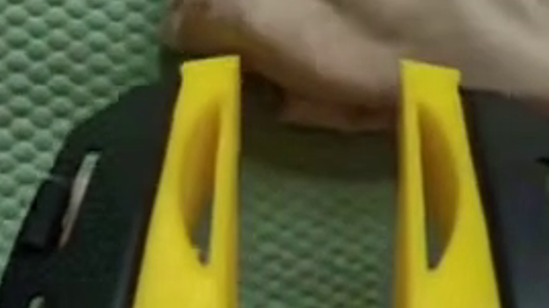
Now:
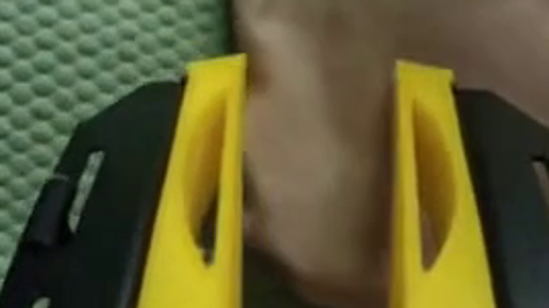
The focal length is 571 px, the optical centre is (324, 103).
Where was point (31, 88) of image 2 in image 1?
out of view
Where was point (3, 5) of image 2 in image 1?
out of view
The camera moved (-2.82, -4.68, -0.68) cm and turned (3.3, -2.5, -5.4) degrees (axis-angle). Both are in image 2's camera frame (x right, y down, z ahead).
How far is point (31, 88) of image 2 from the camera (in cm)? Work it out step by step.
In image 1: out of view, so can't triangulate
Depth ≈ 19.2 cm
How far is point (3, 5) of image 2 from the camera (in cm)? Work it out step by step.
In image 1: out of view, so can't triangulate
Depth ≈ 19.0 cm
